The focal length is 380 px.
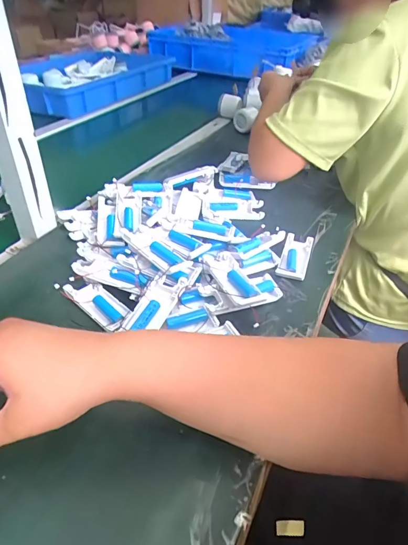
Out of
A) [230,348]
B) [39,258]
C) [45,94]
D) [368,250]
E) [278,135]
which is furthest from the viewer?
[45,94]

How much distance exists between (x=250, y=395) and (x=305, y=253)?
30.9 cm

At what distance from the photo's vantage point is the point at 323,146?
1.895ft

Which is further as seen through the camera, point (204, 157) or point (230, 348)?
point (204, 157)

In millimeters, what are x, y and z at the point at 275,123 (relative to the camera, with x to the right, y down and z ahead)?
(108, -227, 584)

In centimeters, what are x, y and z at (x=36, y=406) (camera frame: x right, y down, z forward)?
(-12.0, 9.7, 27.6)

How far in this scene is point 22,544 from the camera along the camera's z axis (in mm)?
284

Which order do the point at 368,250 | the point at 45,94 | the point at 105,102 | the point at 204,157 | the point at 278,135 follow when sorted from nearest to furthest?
the point at 278,135, the point at 368,250, the point at 204,157, the point at 45,94, the point at 105,102

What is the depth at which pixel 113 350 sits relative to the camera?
0.299 m

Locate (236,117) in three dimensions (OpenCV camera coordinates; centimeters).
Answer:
(8.3, -39.8, 98.7)

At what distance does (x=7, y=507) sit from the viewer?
0.981 ft

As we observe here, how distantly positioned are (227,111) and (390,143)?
2.144 ft

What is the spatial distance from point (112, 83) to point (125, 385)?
106.2 cm

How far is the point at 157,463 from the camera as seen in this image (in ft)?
1.069

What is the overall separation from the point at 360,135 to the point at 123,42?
162.3 cm

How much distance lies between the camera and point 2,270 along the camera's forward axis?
49.2 cm

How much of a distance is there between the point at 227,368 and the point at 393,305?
1.644 ft

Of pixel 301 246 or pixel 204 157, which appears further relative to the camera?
pixel 204 157

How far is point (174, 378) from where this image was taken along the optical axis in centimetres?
30.3

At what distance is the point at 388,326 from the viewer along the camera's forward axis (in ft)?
2.375

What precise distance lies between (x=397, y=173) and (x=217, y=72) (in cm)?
113.6

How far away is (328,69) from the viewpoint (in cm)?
54.2

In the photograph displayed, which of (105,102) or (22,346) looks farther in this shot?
(105,102)
